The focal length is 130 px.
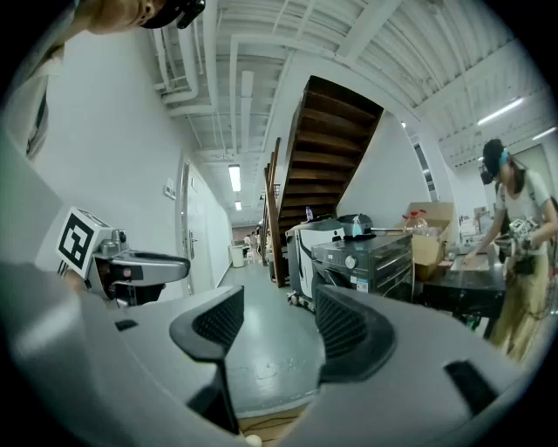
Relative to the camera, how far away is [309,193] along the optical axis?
7.277ft

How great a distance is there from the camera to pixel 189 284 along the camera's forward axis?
1.175 m

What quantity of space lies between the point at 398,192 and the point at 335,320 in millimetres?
2157

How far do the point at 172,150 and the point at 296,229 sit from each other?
5.393ft

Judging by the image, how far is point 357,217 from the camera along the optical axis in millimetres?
1095

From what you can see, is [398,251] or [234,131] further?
[234,131]

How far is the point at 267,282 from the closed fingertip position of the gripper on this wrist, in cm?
286.0

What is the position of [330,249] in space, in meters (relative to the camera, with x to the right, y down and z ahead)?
(0.337, 0.186, 0.808)

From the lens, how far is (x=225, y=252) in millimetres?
3837

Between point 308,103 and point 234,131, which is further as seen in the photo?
point 234,131

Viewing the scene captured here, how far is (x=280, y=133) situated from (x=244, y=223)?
12.226ft

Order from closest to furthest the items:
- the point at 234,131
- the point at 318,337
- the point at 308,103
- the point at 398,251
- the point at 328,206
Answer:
the point at 398,251, the point at 318,337, the point at 308,103, the point at 234,131, the point at 328,206

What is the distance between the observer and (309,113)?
127.4cm

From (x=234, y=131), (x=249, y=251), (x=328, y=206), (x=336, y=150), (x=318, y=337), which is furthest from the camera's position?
(x=249, y=251)

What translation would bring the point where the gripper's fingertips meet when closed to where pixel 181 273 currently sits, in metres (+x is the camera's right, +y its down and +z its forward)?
(-0.125, 0.019, 0.042)

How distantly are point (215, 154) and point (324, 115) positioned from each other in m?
1.663

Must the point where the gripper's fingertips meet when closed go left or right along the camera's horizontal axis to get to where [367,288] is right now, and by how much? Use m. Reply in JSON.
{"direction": "right", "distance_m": 0.437}

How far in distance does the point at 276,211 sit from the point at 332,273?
1766 mm

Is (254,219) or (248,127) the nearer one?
(248,127)

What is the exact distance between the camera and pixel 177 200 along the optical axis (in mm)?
1217

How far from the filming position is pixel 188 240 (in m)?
1.338

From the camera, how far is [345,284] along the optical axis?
2.170 feet

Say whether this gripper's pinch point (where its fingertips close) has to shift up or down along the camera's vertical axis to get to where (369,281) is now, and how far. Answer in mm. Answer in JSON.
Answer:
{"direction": "down", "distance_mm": 239}

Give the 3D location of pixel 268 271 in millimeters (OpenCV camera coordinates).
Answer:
(-289, 1413, 3474)

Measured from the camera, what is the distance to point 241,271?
382.7 centimetres

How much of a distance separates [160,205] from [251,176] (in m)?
2.581

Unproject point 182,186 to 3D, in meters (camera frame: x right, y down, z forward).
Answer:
(-1.123, -0.399, 1.321)
